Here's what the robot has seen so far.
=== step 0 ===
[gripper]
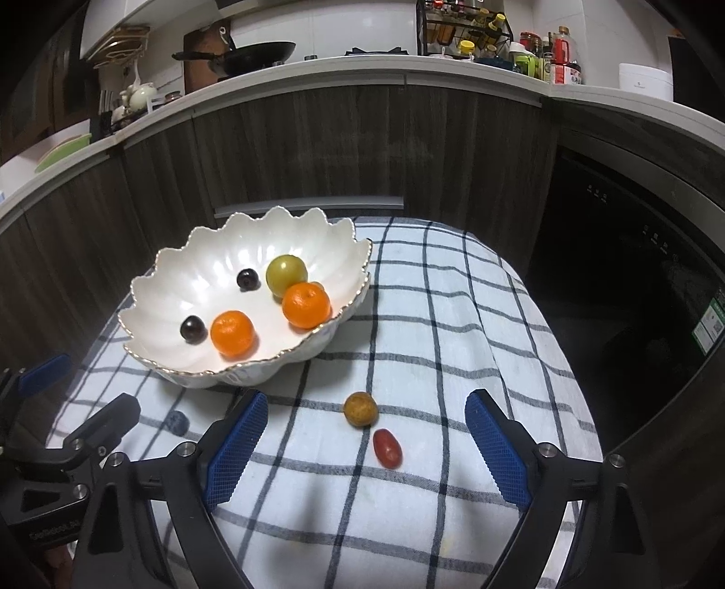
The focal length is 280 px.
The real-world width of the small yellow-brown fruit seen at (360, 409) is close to 0.025 m.
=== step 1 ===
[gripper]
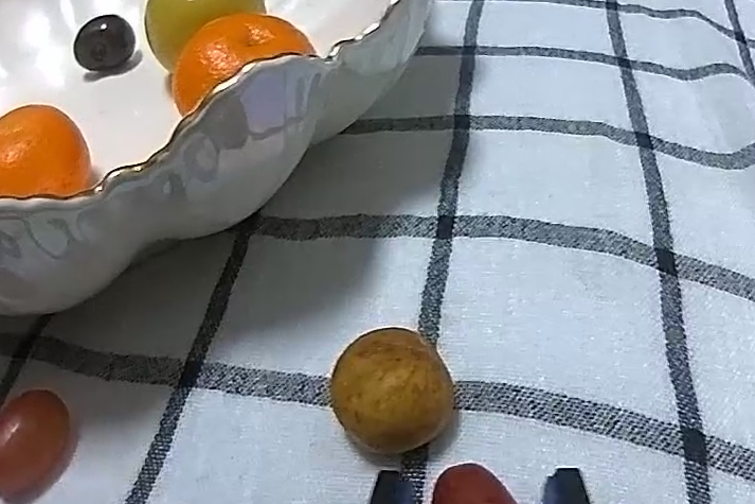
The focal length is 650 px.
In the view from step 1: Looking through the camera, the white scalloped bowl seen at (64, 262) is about 0.118 m away.
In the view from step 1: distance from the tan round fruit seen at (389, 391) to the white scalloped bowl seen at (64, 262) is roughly 0.075 m
